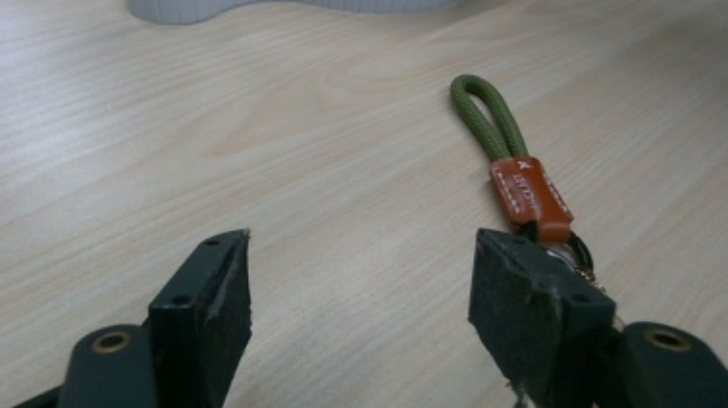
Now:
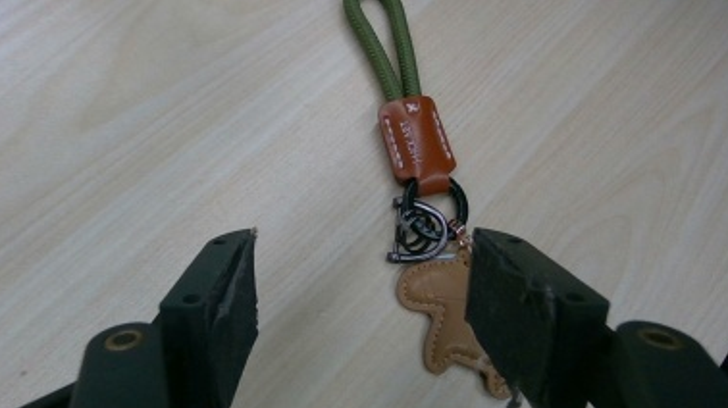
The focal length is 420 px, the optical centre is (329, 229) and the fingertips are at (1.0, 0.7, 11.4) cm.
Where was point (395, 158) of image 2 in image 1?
[510, 205]
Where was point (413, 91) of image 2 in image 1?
[521, 155]
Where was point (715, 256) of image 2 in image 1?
out of view
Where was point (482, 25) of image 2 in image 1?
[575, 123]
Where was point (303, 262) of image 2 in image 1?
[416, 291]
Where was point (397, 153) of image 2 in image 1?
[512, 200]
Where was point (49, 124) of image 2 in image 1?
[187, 147]
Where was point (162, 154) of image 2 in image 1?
[283, 181]
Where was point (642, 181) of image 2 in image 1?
out of view
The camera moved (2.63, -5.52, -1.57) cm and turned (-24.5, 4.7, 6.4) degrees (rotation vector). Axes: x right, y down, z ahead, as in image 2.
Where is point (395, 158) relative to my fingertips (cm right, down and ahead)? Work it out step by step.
Same point in image 1: (510, 205)
Lens distortion: small
With the camera's turn undone = (510, 205) rotated by (24.5, -4.7, -6.4) degrees = (477, -9)
Parallax in y = -9 - 158 = -167 px
Pixels from centre = -9 - 229 = -238 px
Depth = (focal length · move down - pixels from centre · move ahead) / parallax = (420 · (-5.52) - (-238) · (-1.57)) / (-167) = (-2318.4 - 373.66) / (-167) = -2692.06 / (-167) = 16.1 cm
Right of the camera = (x - centre x) · depth / focal length = (395 - 329) · 16.1 / 420 = 2.5 cm
Down from the camera = (y - centre y) · depth / focal length = (158 - 229) · 16.1 / 420 = -2.7 cm
Offset = (right, down, depth) - fingertips = (2.5, -2.7, 16.1) - (1.0, 0.7, 11.4) = (1.5, -3.4, 4.7) cm
If I closed now, would that point be between the fingertips? no
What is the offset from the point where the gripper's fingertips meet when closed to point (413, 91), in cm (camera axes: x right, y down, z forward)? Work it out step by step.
Same point in image 1: (521, 155)
Lens distortion: small
With the camera's turn undone = (521, 155) rotated by (24.5, -4.7, -6.4) degrees = (492, -77)
Parallax in y = -77 - 91 = -168 px
Pixels from centre = -77 - 229 = -306 px
Depth = (focal length · move down - pixels from centre · move ahead) / parallax = (420 · (-5.52) - (-306) · (-1.57)) / (-168) = (-2318.4 - 480.42) / (-168) = -2798.82 / (-168) = 16.7 cm
Right of the camera = (x - centre x) · depth / focal length = (413 - 329) · 16.7 / 420 = 3.3 cm
Down from the camera = (y - centre y) · depth / focal length = (91 - 229) · 16.7 / 420 = -5.5 cm
Offset = (right, down, depth) - fingertips = (3.3, -5.5, 16.7) - (1.0, 0.7, 11.4) = (2.3, -6.2, 5.3) cm
If I closed now, would that point be between the fingertips? no
